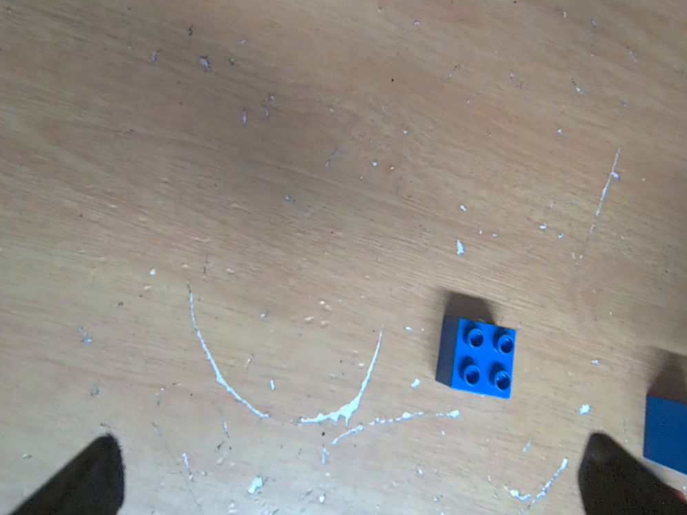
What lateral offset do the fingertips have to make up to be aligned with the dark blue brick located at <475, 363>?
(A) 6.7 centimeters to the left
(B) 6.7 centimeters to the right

B

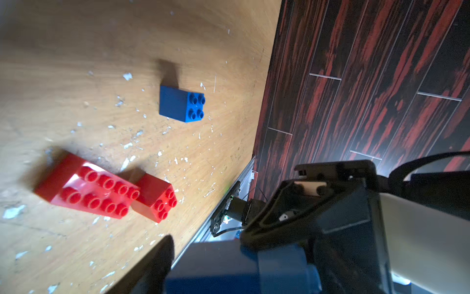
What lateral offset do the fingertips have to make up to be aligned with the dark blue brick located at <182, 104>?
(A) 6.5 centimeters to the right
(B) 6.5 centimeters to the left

B

